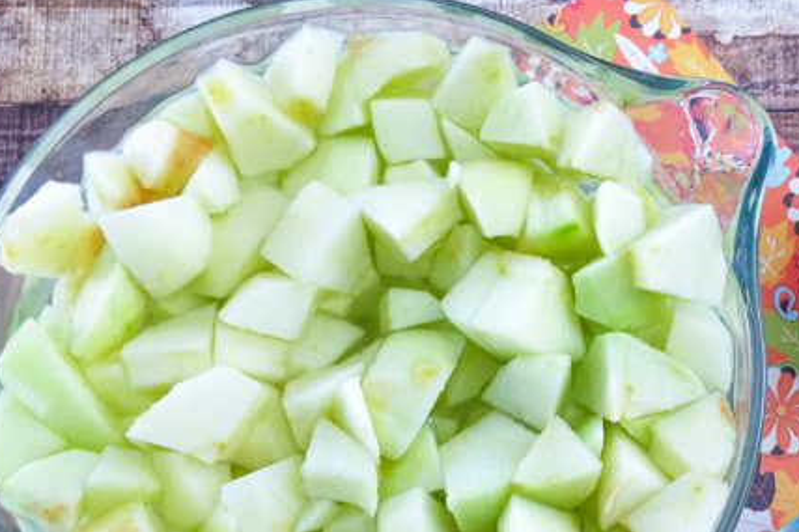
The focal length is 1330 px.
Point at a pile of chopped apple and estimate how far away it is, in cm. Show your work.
Position in the image: (366, 391)
Endpoints: (2, 497), (725, 290)
Size in the image = √((725 − 2)² + (497 − 290)²) = 752 px
Real size ≈ 17.3 cm
Distance from the camera = focal length × real size ÷ size in the image = 1330 × 17.3 ÷ 752 = 30.6 cm
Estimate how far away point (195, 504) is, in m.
0.306
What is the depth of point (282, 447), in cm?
31.2
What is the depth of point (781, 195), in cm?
39.1
